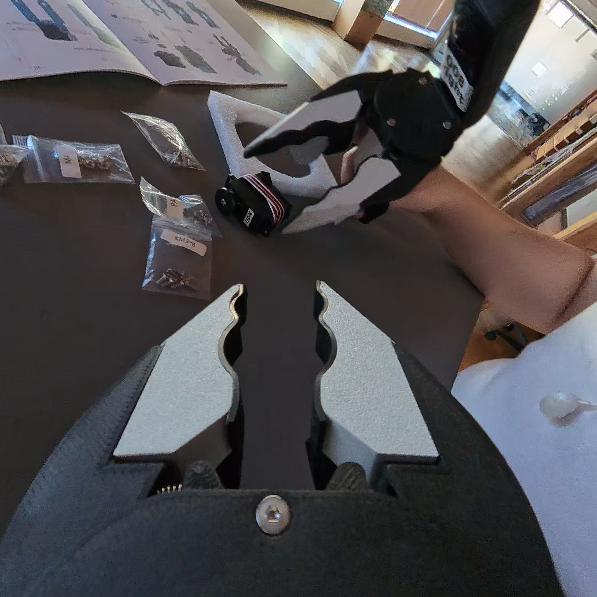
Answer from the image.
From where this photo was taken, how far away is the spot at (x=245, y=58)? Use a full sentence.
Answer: The distance from the camera to the spot at (x=245, y=58) is 40.2 cm.
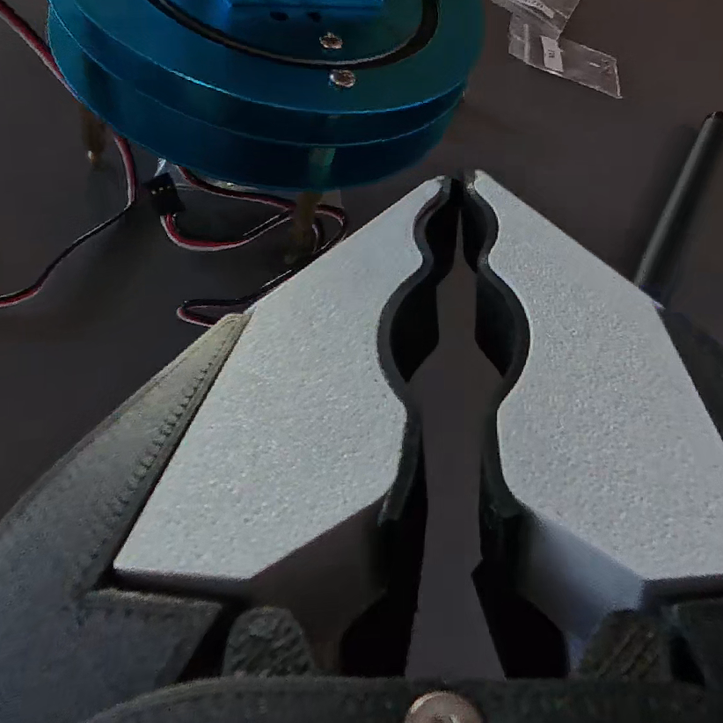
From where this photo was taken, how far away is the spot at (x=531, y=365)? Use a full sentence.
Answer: The distance from the camera to the spot at (x=531, y=365) is 8.6 cm.
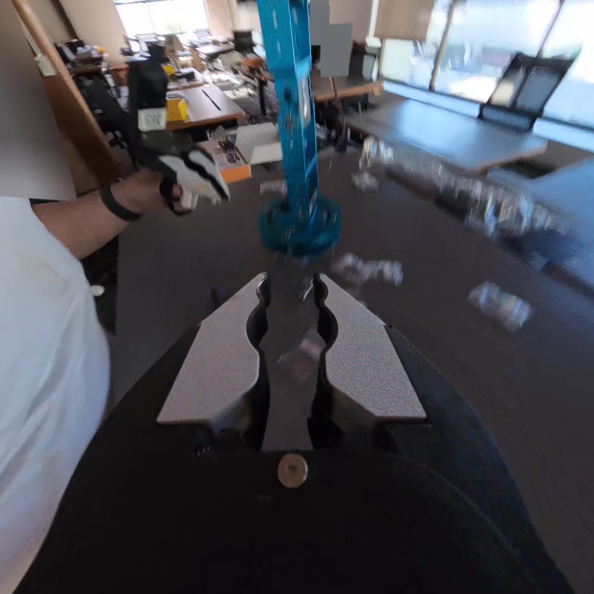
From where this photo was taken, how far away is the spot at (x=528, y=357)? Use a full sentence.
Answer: The distance from the camera to the spot at (x=528, y=357) is 27.4 cm.
